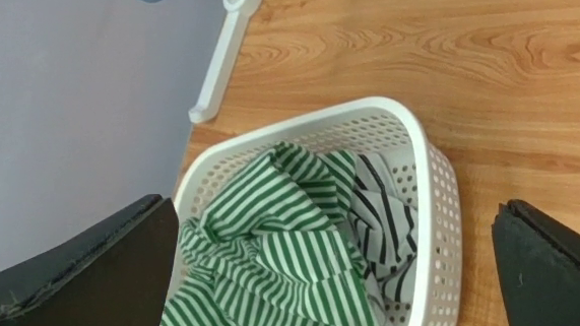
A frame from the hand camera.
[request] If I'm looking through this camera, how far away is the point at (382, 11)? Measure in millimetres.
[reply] 708 mm
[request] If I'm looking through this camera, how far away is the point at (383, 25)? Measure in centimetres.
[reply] 70 cm
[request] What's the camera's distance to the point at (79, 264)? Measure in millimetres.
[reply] 100 mm
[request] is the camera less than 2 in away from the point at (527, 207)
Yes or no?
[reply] no
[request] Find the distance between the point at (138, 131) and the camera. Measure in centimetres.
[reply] 98 cm
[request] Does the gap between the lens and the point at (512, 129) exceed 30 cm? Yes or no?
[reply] yes
